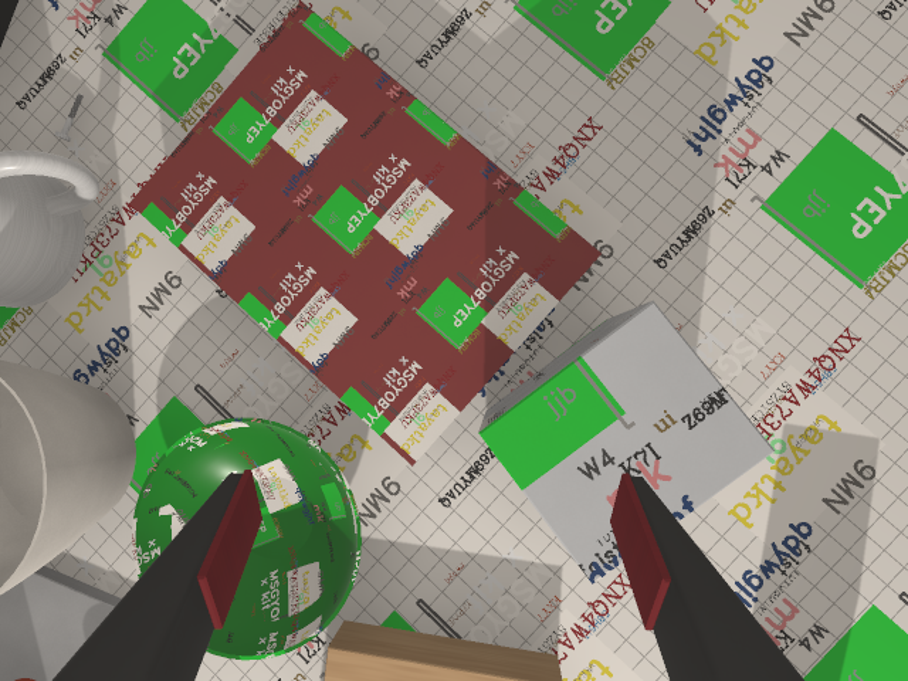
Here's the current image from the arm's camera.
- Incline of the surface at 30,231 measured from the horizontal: 90 degrees
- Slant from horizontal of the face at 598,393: 0 degrees
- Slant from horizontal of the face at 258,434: 48 degrees
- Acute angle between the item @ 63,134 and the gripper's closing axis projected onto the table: 67 degrees
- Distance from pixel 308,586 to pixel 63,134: 0.272 meters
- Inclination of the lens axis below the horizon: 84 degrees
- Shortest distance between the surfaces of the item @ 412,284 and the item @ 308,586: 0.022 meters
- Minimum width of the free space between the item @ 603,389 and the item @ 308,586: 0.068 meters
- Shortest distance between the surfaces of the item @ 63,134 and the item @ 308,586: 0.181 meters
